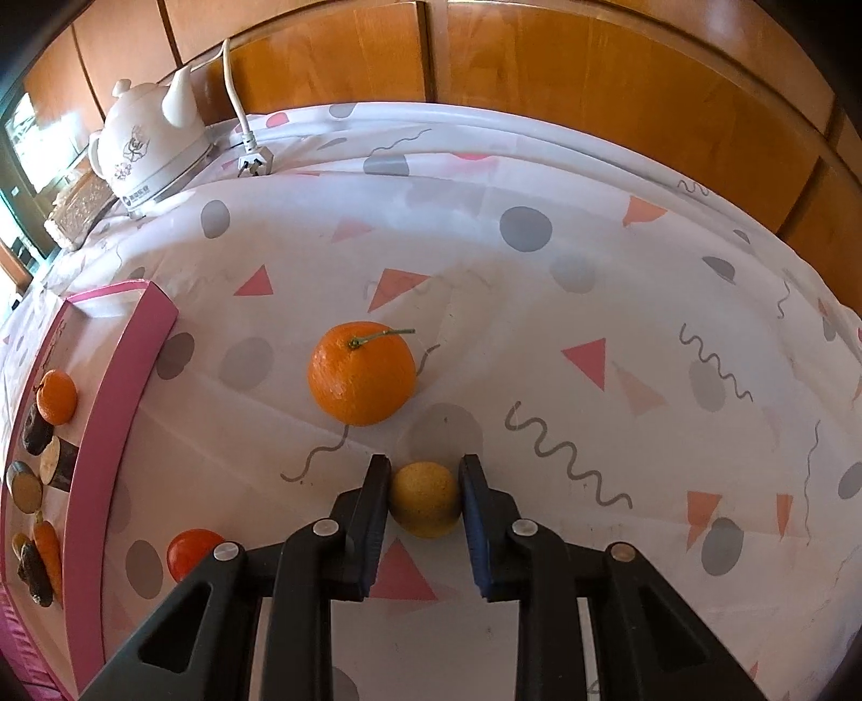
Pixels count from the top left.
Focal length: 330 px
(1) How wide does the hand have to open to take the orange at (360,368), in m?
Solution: 0.041 m
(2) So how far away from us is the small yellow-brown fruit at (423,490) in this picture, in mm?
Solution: 104 mm
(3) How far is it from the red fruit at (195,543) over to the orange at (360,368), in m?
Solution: 0.096 m
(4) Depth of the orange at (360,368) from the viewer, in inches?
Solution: 4.5 in
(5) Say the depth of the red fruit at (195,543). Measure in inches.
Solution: 3.6 in
